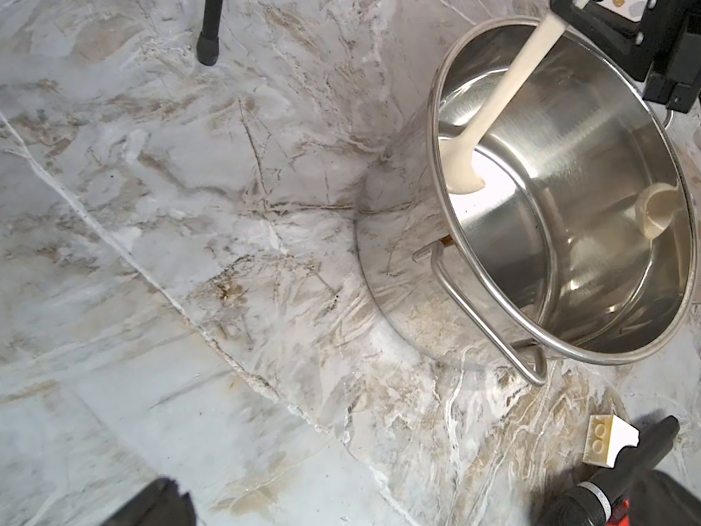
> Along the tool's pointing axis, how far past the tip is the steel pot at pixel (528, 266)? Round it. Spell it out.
Thirty-eight centimetres.
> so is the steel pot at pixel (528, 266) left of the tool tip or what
No.
